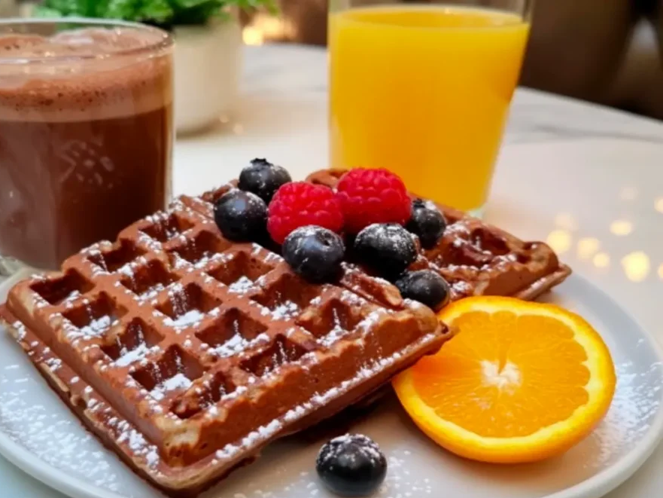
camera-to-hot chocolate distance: 16.5 inches.
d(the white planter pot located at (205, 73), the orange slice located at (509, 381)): 11.4 inches.
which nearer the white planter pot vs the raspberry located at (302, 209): The raspberry.
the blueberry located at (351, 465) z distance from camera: 12.2 inches.
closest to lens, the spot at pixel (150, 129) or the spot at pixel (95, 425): The spot at pixel (95, 425).
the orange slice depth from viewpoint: 13.3 inches.
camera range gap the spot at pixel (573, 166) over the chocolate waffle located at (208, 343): 7.9 inches.
